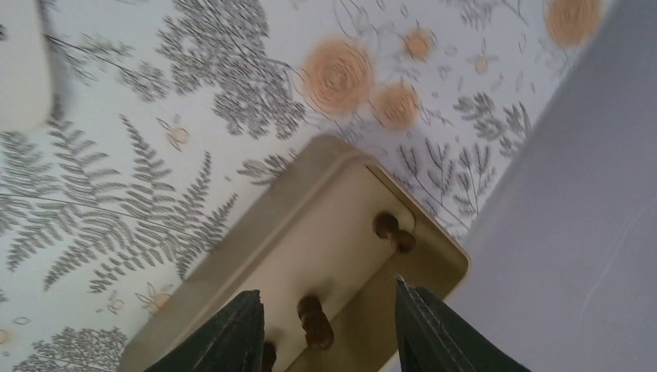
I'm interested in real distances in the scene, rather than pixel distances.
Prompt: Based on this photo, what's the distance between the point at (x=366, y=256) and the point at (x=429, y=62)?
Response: About 0.132 meters

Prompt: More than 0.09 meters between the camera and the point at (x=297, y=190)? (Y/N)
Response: Y

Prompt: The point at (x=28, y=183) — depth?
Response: About 0.159 meters

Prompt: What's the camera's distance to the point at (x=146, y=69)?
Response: About 0.160 meters

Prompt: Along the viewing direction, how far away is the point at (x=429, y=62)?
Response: About 0.203 meters

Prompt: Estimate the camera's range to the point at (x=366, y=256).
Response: About 0.230 meters

